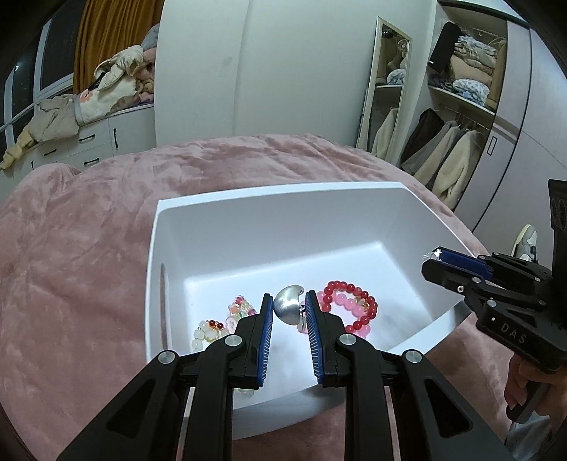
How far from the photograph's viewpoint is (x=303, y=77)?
0.913 m

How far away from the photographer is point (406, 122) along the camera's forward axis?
4.450 feet

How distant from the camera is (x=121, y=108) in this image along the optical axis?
0.805m

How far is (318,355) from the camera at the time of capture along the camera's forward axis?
0.237 feet

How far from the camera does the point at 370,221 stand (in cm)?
26.8

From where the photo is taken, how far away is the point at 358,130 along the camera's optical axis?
4.153 feet

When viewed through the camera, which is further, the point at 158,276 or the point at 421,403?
the point at 158,276

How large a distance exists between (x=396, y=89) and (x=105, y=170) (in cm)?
217.6

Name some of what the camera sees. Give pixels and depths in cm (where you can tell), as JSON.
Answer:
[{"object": "white bin", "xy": [283, 198], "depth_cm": 19.9}, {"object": "pink blanket", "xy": [89, 248]}, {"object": "silver earring", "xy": [289, 306], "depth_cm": 11.2}]

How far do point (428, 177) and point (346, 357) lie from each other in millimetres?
1790

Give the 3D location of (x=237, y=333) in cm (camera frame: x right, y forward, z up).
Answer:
(-2.1, 8.6, -3.8)

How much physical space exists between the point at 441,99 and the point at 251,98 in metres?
1.620

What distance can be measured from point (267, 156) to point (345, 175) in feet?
0.559

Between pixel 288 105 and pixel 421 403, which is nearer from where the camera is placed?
pixel 421 403

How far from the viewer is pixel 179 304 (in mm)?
185

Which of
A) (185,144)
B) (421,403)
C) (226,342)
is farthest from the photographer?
(185,144)

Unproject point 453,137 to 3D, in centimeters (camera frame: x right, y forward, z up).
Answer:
(127.5, 113.8, 81.9)

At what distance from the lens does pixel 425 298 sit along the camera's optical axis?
237mm
